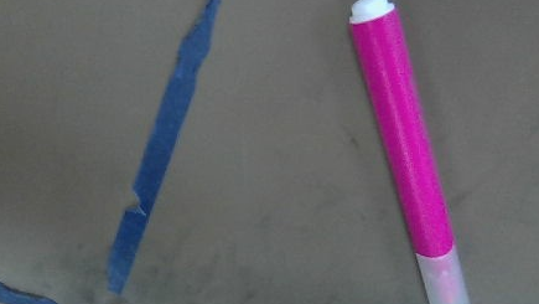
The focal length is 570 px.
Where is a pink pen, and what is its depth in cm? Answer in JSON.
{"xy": [377, 30], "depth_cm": 18.8}
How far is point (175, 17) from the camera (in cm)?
19.5
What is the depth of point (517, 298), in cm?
23.9
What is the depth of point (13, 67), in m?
0.201
